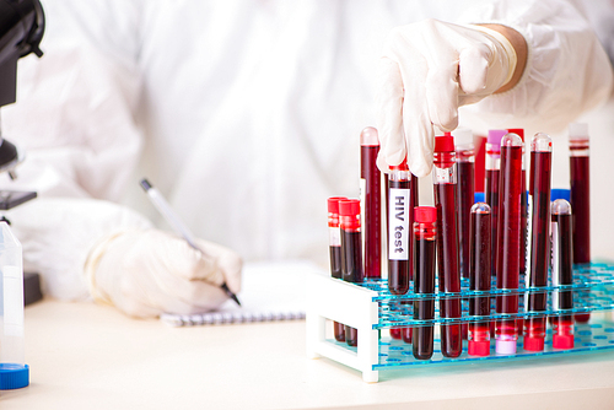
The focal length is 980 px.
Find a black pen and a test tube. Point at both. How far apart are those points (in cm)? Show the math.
Black pen: at (177, 225), depth ≈ 84.6 cm
Test tube: at (448, 242), depth ≈ 66.4 cm
Offset across the image ≈ 20.7 cm
Depth offset = 84.6 − 66.4 = 18.2 cm
Distance = √(offset across the image² + depth offset²) = √(20.7² + 18.2²) = 27.6 cm
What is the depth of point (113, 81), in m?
1.037
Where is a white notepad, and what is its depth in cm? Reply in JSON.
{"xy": [259, 296], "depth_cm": 89.2}
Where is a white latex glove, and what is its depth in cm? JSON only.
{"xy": [434, 85], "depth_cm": 66.1}
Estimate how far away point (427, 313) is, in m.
0.661
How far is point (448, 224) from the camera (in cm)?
66.5
